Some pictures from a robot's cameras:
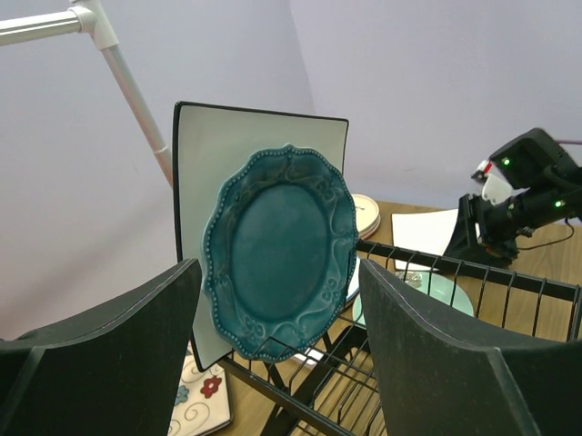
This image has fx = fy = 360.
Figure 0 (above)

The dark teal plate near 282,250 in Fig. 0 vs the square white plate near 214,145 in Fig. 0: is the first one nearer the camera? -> no
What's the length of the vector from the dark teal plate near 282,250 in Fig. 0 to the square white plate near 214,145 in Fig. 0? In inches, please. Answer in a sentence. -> Taking depth into account, the dark teal plate near 282,250 in Fig. 0 and the square white plate near 214,145 in Fig. 0 are 4.6 inches apart.
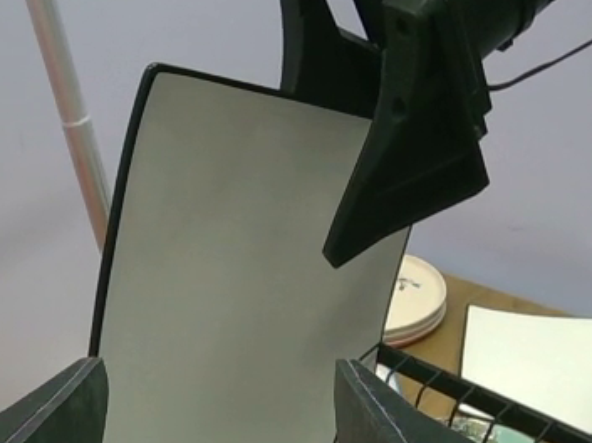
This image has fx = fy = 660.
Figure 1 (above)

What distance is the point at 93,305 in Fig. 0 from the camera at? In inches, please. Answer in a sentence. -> The camera is separated from the point at 93,305 in Fig. 0 by 25.1 inches.
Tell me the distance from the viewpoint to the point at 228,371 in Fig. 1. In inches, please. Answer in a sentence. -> The distance from the camera to the point at 228,371 in Fig. 1 comes out to 13.1 inches.
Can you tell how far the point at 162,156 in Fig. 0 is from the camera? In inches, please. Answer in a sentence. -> Measured from the camera, the point at 162,156 in Fig. 0 is 18.8 inches away.
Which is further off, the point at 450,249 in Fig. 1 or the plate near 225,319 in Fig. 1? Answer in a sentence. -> Between the plate near 225,319 in Fig. 1 and the point at 450,249 in Fig. 1, the one that lies farther from the camera is the point at 450,249 in Fig. 1.
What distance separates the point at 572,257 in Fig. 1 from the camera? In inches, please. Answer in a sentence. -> In camera coordinates, the point at 572,257 in Fig. 1 has a depth of 35.8 inches.
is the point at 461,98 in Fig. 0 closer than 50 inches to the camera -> yes
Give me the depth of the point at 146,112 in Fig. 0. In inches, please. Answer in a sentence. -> The point at 146,112 in Fig. 0 sits 17.8 inches from the camera.
